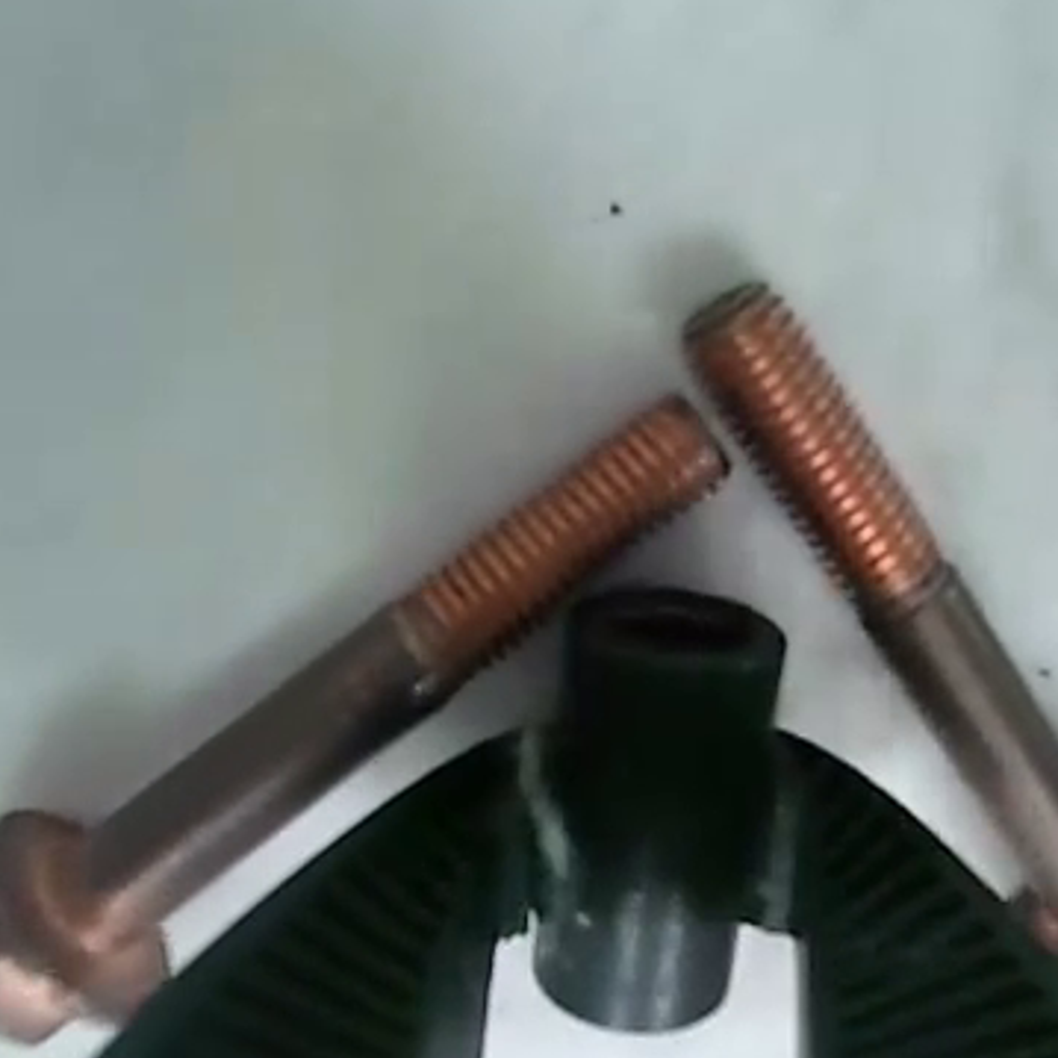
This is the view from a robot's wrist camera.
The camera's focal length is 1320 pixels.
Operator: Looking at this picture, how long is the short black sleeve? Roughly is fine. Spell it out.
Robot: Four centimetres
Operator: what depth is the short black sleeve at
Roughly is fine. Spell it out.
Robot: Eleven centimetres
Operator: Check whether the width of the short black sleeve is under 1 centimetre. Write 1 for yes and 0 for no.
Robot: 0
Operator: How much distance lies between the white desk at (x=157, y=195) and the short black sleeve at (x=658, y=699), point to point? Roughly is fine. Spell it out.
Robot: Seven centimetres
